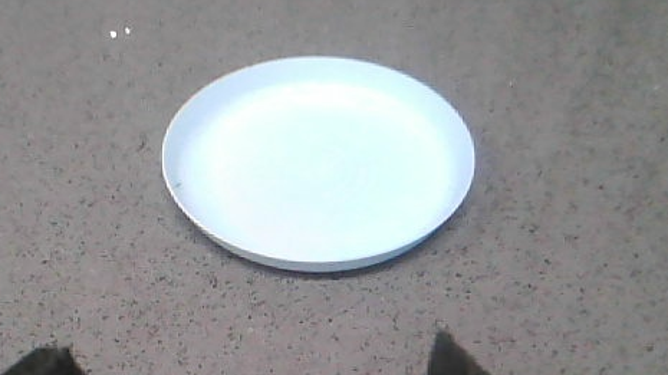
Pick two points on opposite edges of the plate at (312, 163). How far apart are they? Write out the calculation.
True size ≈ 17.9 cm
Edge pixels: (163, 164), (473, 164)
Size in pixels = 473 - 163 = 310 px
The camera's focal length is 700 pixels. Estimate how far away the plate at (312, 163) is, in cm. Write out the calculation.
Distance from the camera = focal length × true size / size in pixels = 700 × 17.9 / 310 = 40.4 cm
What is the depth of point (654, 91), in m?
0.470
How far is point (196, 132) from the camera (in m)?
0.445
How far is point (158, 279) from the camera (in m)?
0.379
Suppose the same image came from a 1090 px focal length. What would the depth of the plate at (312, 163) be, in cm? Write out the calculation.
Distance from the camera = focal length × true size / size in pixels = 1090 × 17.9 / 310 = 62.9 cm
